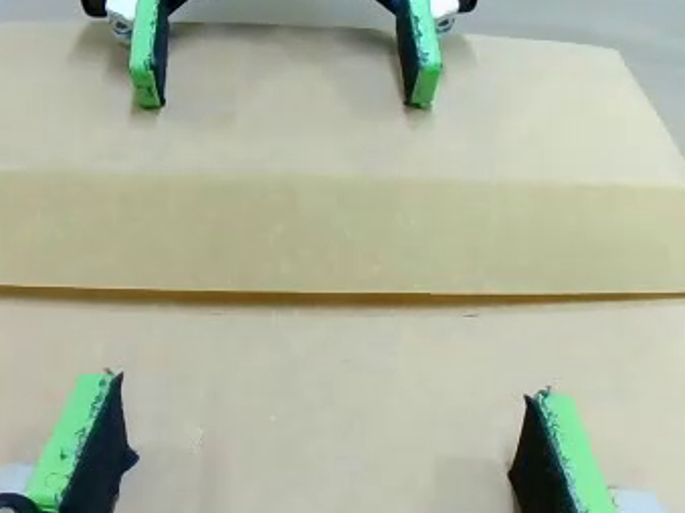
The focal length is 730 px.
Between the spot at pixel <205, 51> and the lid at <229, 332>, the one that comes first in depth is the lid at <229, 332>.
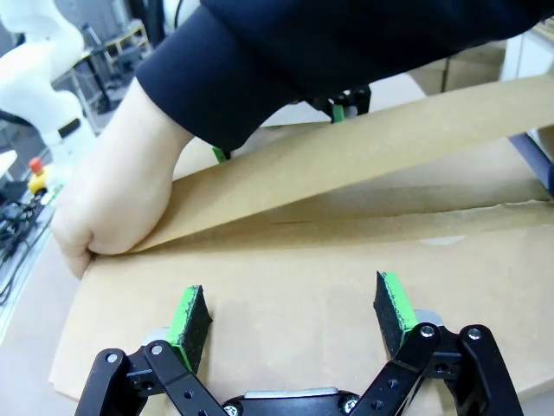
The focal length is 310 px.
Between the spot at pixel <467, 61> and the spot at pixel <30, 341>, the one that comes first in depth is the spot at pixel <30, 341>.
